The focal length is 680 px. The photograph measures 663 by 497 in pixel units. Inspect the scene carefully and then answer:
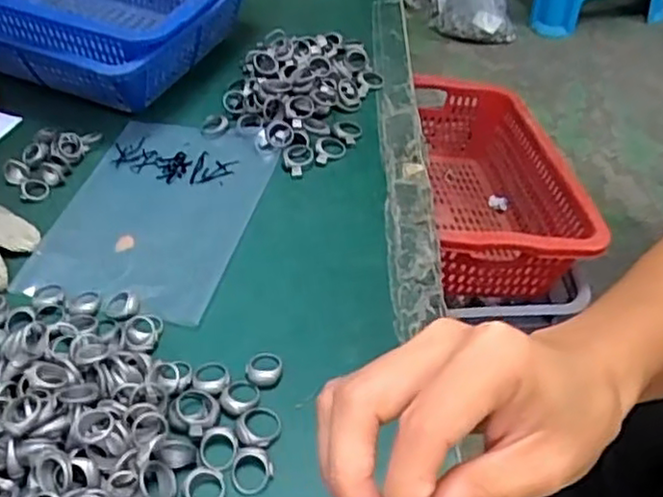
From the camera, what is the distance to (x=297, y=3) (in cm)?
73.9

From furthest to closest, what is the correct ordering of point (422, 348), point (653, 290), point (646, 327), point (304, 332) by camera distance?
point (304, 332), point (653, 290), point (646, 327), point (422, 348)

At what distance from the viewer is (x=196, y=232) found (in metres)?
0.50

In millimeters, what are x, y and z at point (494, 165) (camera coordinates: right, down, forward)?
(297, -153, 1275)

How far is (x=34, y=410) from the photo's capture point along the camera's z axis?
1.201 feet

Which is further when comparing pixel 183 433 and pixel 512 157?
pixel 512 157

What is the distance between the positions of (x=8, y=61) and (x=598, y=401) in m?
0.60

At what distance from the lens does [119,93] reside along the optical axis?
591 mm

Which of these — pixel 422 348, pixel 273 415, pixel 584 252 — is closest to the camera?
pixel 422 348

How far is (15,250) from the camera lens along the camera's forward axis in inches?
18.96

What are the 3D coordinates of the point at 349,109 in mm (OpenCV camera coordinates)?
(15, -120, 580)

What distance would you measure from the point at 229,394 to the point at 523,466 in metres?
0.20

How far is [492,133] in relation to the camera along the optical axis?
4.295 ft

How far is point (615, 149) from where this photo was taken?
1.68 meters

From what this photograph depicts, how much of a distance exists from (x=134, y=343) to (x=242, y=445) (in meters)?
0.10

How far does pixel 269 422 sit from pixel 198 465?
44 mm

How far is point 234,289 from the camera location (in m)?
0.46

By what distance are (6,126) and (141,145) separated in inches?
5.80

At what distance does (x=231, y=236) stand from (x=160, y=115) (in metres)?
0.16

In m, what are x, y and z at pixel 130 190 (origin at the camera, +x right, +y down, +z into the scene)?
(-0.161, -0.046, 0.530)

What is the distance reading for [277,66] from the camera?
59.0 centimetres

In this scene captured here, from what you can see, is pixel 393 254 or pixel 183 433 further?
pixel 393 254
